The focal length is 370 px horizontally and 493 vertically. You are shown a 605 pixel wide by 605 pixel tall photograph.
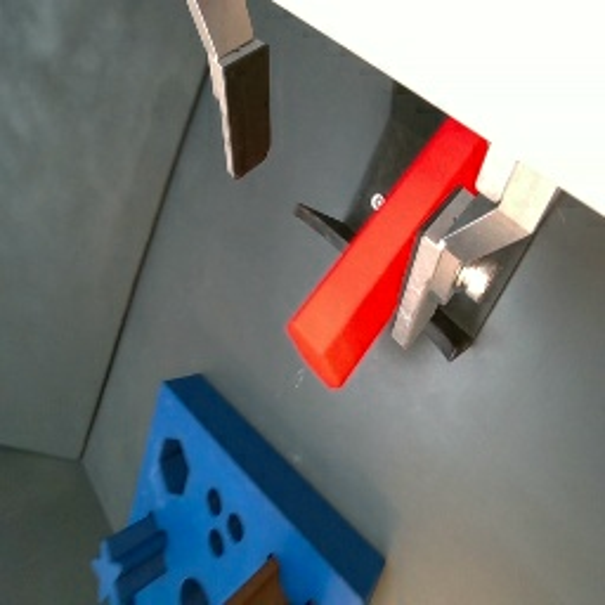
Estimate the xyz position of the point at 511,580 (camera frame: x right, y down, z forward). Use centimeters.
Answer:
(14.4, 13.8, 24.4)

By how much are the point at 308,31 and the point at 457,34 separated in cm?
29.9

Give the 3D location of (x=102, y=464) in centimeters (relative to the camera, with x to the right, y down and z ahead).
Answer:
(-26.2, 16.3, 50.0)

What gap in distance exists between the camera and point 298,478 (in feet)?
1.07

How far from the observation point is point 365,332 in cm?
19.4

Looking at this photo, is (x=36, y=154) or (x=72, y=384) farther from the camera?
(x=72, y=384)

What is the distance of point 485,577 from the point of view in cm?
25.3

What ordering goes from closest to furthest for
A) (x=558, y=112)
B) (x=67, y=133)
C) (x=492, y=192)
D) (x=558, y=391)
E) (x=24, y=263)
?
1. (x=558, y=112)
2. (x=492, y=192)
3. (x=558, y=391)
4. (x=67, y=133)
5. (x=24, y=263)

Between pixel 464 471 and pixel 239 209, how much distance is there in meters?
0.26

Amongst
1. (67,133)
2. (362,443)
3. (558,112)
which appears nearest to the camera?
(558,112)

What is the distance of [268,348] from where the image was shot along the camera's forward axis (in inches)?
13.86

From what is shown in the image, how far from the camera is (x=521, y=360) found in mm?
241

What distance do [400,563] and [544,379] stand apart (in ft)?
0.48

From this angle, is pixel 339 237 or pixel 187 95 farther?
pixel 187 95

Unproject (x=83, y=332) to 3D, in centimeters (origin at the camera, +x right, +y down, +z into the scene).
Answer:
(-26.6, 2.5, 46.2)

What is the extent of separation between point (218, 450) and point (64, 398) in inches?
11.57

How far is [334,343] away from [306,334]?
0.048ft

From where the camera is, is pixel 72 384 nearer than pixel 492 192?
No

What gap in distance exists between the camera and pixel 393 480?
288 mm

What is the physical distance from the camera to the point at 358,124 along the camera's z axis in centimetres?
30.3

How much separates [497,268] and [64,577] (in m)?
0.52

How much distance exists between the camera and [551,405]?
0.23 m

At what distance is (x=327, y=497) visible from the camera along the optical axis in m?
0.32
